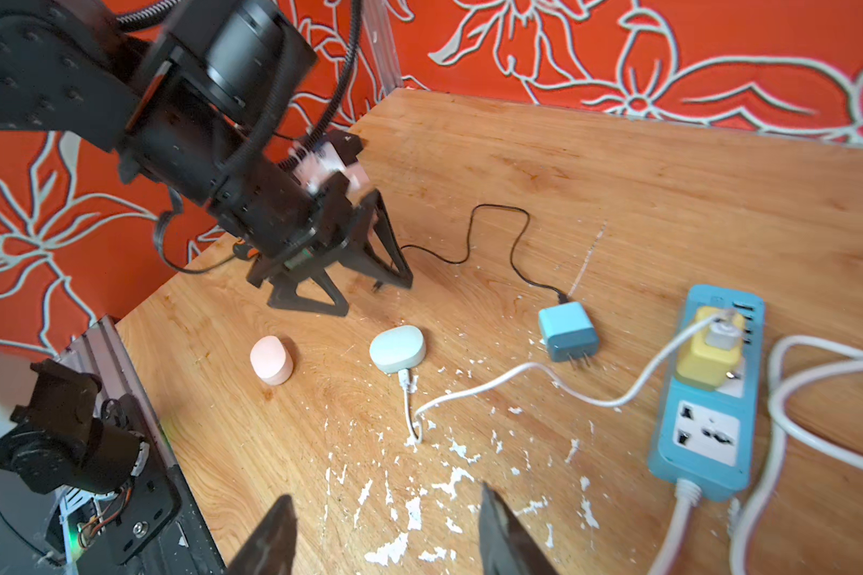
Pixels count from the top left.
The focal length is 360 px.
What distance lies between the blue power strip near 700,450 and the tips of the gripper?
0.270 m
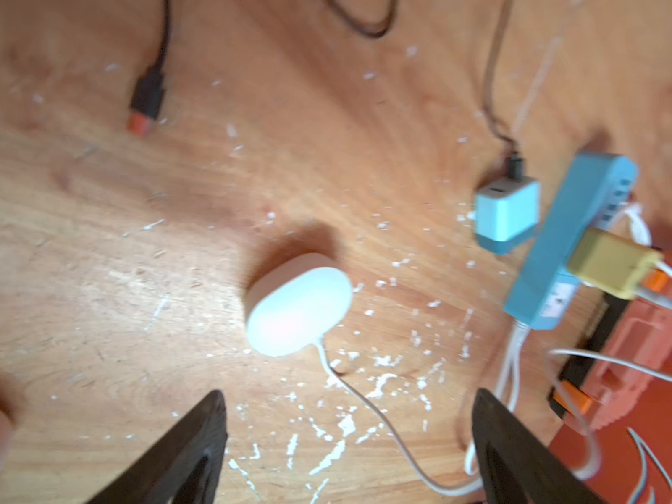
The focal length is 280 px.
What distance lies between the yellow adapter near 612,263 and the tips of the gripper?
0.250 m
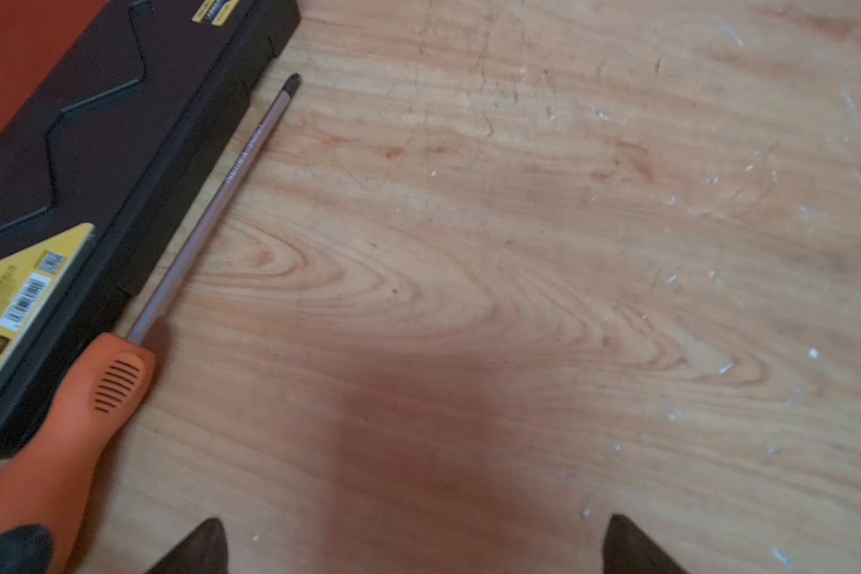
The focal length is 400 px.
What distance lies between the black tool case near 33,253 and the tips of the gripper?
0.181 m
